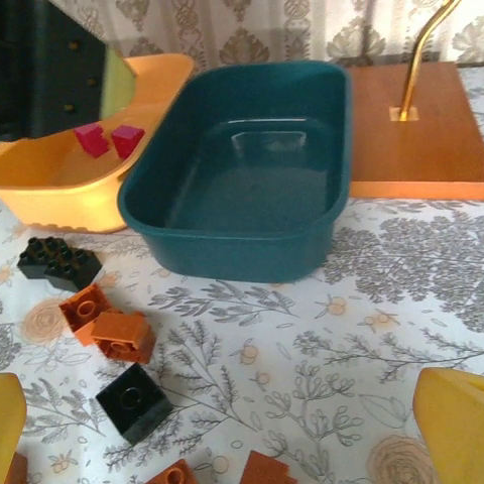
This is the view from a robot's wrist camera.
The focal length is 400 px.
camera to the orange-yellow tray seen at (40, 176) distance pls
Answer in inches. 16.5 in
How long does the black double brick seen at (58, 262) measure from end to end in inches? 2.6 in
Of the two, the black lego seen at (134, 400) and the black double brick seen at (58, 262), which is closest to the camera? The black lego
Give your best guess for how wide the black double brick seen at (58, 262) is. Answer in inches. 1.4 in
